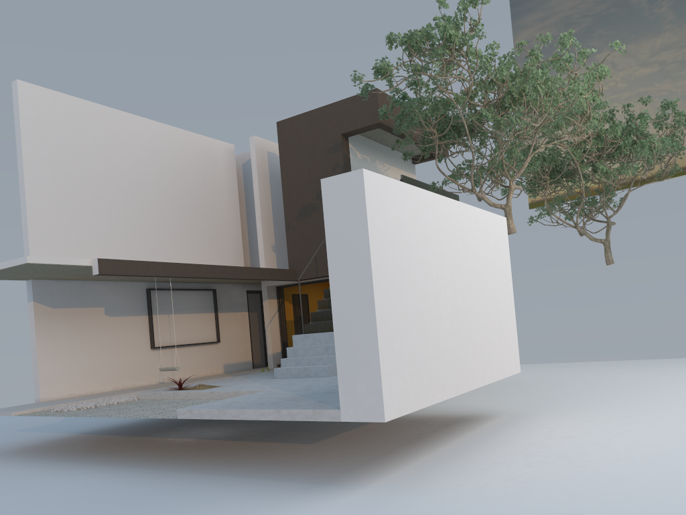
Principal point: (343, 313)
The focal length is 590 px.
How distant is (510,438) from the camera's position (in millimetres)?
7329

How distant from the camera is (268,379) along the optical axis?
1043cm

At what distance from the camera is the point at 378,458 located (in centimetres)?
686

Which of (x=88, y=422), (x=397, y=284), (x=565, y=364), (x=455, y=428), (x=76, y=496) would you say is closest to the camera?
(x=397, y=284)

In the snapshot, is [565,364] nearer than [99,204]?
No

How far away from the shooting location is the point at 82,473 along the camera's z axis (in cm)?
743

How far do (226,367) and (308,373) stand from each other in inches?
194

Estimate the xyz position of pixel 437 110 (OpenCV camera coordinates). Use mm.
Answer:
(1624, -3490, 10204)

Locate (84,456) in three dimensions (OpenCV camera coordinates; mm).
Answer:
(-3759, 2082, 8587)

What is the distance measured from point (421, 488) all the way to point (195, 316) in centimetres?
931

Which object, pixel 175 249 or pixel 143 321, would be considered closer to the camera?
pixel 143 321

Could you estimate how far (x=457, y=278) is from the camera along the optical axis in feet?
23.6

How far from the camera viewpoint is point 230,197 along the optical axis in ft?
49.2

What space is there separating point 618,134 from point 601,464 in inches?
431

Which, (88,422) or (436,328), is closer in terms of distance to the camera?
(436,328)

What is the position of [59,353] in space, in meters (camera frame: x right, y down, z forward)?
(-5.20, 0.74, 10.87)

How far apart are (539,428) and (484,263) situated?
231cm

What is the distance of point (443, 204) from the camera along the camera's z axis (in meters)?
7.03

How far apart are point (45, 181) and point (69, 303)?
7.49 feet

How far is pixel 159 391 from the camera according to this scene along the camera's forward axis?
9.71m

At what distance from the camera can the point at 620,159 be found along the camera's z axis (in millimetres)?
14799

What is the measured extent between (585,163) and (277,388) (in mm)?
11249

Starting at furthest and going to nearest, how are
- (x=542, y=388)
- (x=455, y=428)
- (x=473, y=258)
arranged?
(x=542, y=388) → (x=455, y=428) → (x=473, y=258)
